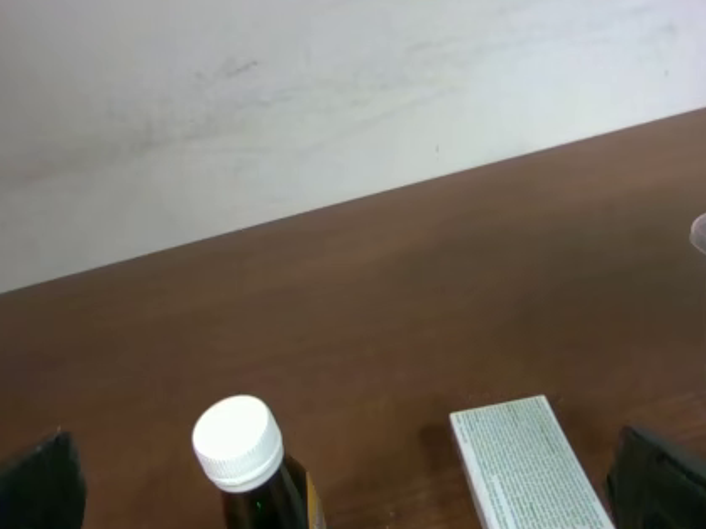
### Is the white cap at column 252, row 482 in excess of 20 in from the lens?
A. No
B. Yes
A

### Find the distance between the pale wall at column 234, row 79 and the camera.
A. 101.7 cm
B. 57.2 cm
B

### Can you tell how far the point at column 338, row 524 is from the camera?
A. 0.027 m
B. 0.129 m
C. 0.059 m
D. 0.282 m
D

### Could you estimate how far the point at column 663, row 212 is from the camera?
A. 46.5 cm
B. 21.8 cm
A

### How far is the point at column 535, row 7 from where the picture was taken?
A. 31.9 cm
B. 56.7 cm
B

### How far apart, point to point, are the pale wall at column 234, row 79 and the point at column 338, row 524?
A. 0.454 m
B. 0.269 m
A

